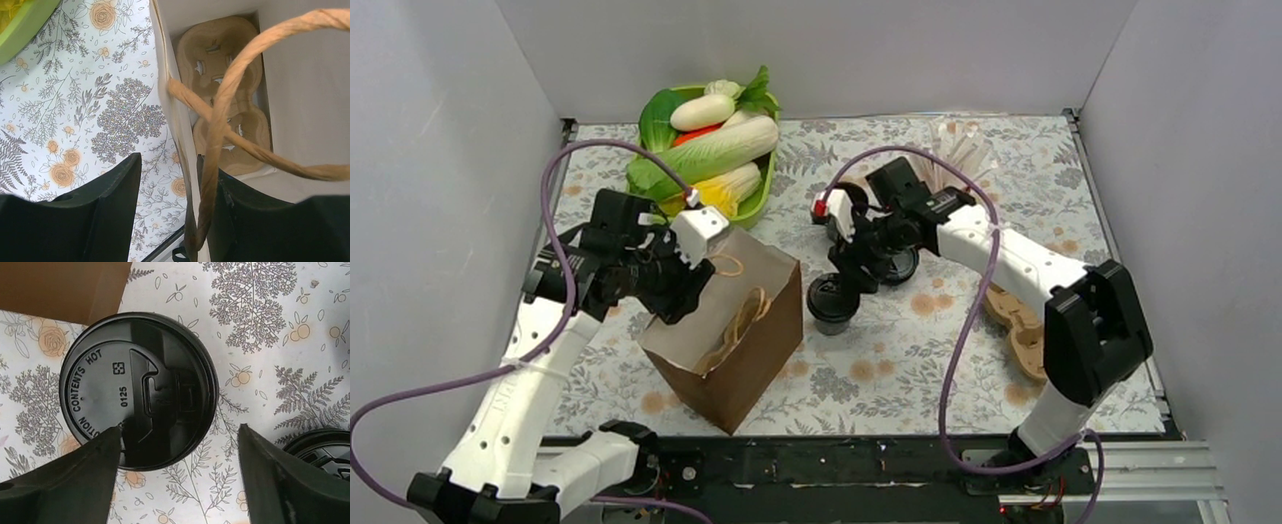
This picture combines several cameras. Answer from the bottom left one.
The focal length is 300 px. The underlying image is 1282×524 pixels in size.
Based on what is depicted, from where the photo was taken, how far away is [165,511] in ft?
0.90

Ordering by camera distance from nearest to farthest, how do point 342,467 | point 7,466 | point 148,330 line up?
point 148,330, point 342,467, point 7,466

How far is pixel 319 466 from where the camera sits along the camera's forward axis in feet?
0.70

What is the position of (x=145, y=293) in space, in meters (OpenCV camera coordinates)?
(-0.025, -0.084, 0.249)

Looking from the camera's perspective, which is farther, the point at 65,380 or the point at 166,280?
the point at 166,280

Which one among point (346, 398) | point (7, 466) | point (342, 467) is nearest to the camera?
point (342, 467)

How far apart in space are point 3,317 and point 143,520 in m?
0.23

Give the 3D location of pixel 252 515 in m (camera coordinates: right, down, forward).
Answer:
(0.032, 0.051, 0.121)

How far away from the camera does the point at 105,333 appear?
0.15 meters

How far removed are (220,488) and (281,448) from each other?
6.5 cm

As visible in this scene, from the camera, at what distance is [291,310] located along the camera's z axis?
0.23 m

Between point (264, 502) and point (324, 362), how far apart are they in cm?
17.1

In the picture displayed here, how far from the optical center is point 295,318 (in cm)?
23.5

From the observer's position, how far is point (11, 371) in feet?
0.91

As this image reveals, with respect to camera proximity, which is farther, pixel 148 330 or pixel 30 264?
pixel 148 330

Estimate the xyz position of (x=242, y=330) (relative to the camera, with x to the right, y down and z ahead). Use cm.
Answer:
(5.5, -5.1, 24.2)

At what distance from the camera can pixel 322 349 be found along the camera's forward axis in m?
0.23

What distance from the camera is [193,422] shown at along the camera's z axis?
0.16 metres

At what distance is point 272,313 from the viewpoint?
9.33 inches

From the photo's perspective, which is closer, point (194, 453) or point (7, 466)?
point (194, 453)

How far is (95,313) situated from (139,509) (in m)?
0.18

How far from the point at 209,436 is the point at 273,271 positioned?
14.5cm

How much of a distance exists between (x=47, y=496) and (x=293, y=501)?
0.205 feet
